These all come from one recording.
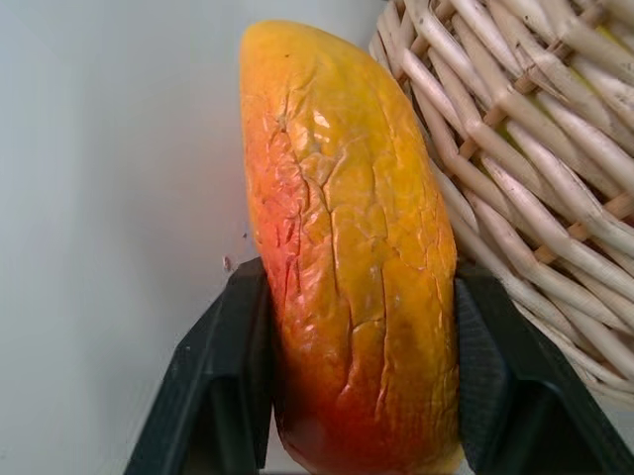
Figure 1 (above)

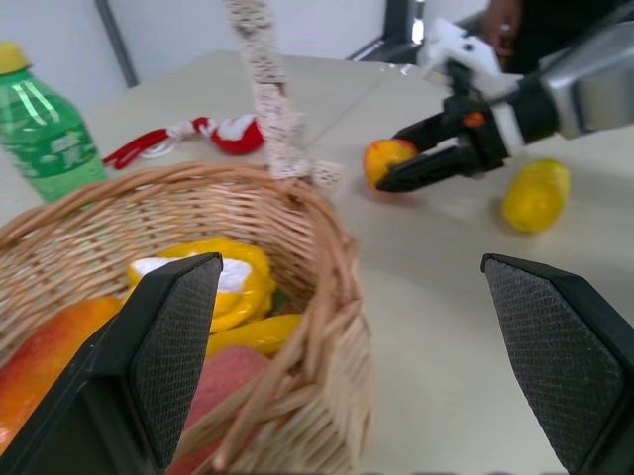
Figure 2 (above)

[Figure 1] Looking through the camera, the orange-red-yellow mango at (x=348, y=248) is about 6.7 cm away.
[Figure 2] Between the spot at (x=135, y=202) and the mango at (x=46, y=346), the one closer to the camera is the mango at (x=46, y=346).
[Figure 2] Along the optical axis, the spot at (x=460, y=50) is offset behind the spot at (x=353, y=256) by 9.3 cm.
